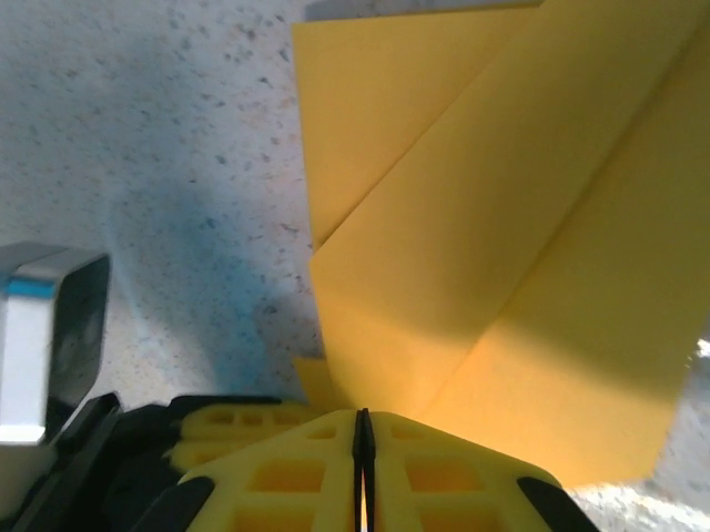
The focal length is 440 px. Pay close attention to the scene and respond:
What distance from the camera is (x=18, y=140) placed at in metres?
0.234

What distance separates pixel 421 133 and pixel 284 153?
0.146 feet

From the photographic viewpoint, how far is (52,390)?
102mm

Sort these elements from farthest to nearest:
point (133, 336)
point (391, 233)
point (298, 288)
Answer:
point (133, 336), point (298, 288), point (391, 233)

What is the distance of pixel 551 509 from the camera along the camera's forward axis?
0.054 meters

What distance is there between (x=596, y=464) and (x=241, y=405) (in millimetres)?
113

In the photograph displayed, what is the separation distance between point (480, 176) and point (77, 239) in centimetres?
23.2

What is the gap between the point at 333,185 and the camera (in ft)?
0.385

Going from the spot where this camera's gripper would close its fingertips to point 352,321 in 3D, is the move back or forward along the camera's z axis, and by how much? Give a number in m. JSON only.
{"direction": "forward", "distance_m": 0.036}

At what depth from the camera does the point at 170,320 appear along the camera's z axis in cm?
20.7

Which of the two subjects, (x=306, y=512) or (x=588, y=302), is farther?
(x=588, y=302)

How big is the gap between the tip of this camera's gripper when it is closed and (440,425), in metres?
0.041

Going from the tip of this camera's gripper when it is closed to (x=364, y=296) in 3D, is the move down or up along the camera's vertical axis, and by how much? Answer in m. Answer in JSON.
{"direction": "up", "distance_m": 0.027}

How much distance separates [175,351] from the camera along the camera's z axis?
0.217 meters

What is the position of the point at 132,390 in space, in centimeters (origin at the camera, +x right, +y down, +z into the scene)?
(-14.3, 7.7, 27.6)

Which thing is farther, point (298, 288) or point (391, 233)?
point (298, 288)

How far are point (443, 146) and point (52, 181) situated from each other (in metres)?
0.224

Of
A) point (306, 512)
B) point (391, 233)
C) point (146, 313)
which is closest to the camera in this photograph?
point (306, 512)

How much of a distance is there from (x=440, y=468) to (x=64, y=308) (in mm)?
92

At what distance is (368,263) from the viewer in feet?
0.386

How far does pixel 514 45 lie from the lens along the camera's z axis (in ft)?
0.264

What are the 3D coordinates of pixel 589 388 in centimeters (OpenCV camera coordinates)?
(5.2, 2.6, 9.6)

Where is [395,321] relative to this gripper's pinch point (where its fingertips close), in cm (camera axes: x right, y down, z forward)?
(0.9, -2.1, 2.6)

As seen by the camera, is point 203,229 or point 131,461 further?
point 203,229

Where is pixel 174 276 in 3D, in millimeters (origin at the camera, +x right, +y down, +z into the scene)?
(-79, 3, 188)

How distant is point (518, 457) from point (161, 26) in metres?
0.165

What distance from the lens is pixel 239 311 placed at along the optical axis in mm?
169
